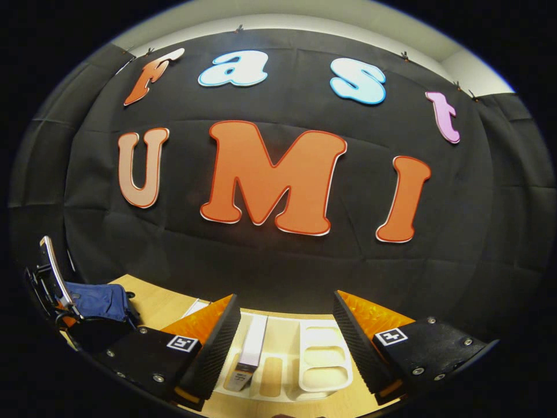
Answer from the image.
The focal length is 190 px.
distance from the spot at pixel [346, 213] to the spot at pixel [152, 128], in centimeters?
approximately 69.0 centimeters

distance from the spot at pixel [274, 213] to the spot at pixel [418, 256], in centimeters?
approximately 57.2 centimeters

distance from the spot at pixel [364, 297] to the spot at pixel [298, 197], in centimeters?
approximately 50.3 centimeters

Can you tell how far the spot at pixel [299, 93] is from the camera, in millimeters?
approximately 448 millimeters

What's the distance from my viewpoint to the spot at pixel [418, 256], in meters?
approximately 0.533 meters

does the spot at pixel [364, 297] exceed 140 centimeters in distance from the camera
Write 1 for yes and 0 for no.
0

